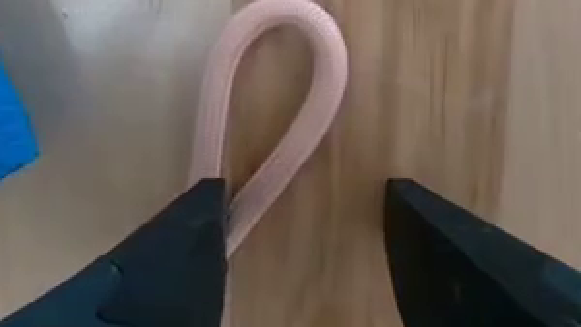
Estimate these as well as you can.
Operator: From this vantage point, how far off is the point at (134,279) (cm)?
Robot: Around 7.0 centimetres.
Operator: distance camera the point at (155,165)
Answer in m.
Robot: 0.111 metres, roughly.
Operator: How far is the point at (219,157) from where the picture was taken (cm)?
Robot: Roughly 10.7 centimetres from the viewpoint.
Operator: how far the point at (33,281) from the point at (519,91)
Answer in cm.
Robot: Estimated: 9.4 centimetres.
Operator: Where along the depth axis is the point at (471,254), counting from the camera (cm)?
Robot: I'd say 7.8 centimetres.
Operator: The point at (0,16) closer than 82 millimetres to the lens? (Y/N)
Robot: N.
